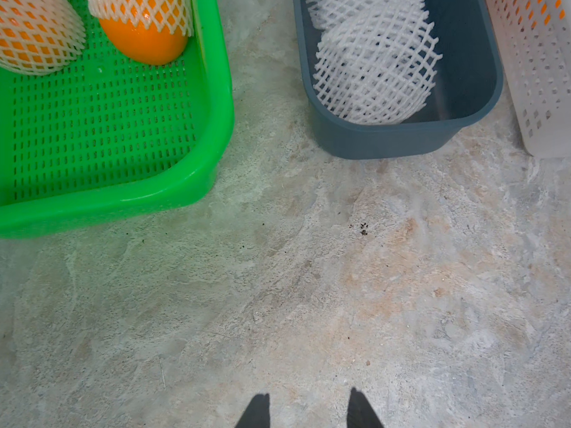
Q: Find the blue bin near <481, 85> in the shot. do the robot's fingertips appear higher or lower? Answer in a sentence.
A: The robot's fingertips are lower in the shot.
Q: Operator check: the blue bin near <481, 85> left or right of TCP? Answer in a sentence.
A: For alignment with the blue bin near <481, 85>, the direction of travel is right.
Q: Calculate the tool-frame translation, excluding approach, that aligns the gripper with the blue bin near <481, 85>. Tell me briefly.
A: It's 14.6 cm to the right and 8.8 cm up.
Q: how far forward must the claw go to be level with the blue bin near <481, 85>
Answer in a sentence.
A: The approach depth from the fingertips to the blue bin near <481, 85> is about 21.0 cm.
